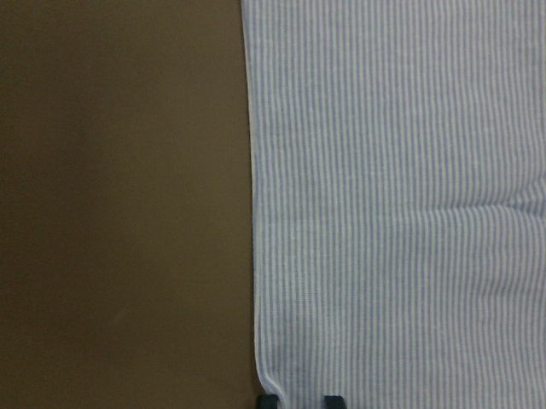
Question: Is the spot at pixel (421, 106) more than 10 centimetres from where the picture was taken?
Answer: yes

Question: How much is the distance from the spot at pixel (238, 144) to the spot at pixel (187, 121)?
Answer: 2.2 centimetres

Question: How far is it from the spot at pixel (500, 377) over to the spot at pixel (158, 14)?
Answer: 20.3 centimetres

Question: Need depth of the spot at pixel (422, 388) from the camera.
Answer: 16.3 centimetres

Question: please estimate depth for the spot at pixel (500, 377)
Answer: 16.4 centimetres

